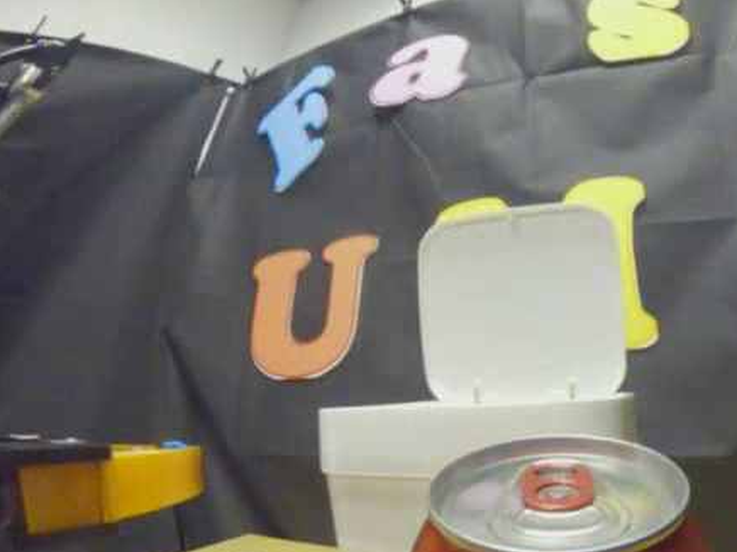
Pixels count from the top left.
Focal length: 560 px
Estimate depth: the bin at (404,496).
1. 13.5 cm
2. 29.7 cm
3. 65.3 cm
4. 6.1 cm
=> 2
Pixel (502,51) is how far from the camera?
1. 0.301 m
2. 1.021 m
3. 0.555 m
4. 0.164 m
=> 2
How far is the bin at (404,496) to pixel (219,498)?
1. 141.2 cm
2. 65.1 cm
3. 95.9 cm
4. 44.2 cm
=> 3
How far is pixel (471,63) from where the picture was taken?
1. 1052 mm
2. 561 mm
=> 1
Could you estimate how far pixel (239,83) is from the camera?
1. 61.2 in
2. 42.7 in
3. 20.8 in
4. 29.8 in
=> 1
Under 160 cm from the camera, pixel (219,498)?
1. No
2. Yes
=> 2
